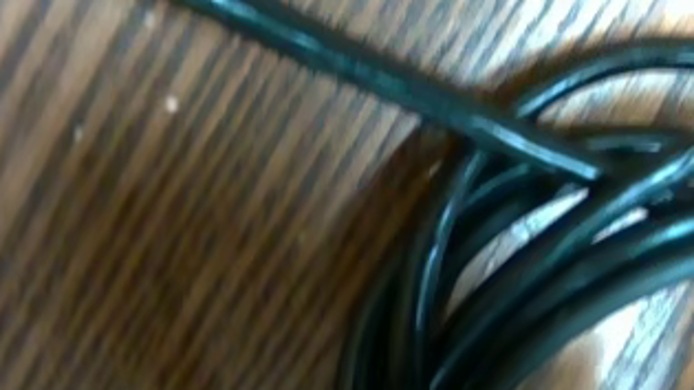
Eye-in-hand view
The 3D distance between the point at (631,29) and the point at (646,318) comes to 4.1 cm.
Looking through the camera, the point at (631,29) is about 8.6 cm away.
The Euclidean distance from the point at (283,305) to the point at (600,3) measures 5.4 cm.
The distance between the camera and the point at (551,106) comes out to 8.7 cm.
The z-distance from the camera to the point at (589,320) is 8.1 cm.
